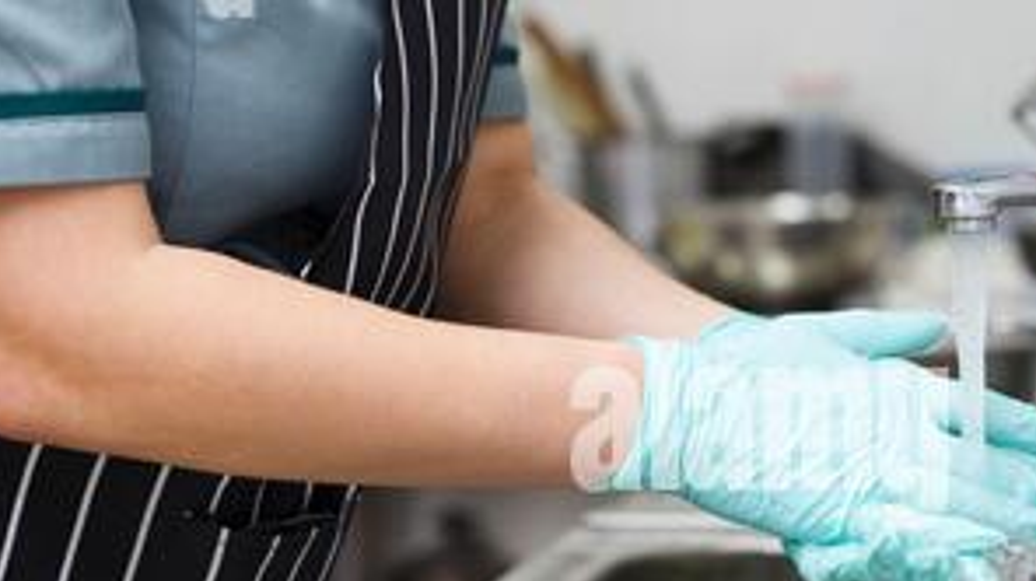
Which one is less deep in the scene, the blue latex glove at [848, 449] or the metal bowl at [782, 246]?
The blue latex glove.
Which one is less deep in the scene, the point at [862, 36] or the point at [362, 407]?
The point at [362, 407].
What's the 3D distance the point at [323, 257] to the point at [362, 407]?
Approximately 0.17 m.
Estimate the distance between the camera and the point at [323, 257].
Approximately 1.40 m.
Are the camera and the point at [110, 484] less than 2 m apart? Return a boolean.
True
